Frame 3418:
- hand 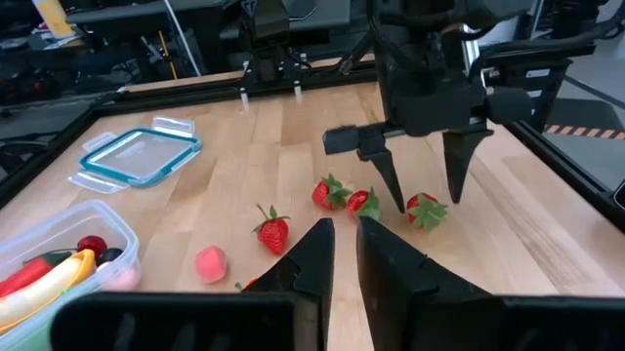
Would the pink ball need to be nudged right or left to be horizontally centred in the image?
right
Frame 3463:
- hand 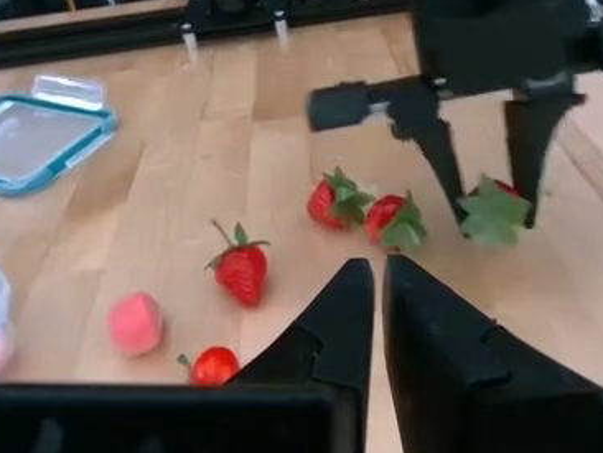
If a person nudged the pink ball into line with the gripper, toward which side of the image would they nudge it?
right
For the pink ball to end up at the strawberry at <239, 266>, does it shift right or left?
right
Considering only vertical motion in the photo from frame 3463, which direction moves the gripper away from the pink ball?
up
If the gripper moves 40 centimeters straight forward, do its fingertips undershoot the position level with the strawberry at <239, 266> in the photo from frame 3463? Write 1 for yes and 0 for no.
0
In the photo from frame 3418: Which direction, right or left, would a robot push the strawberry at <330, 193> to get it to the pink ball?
left
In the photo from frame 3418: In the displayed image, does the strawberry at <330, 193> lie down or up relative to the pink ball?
up
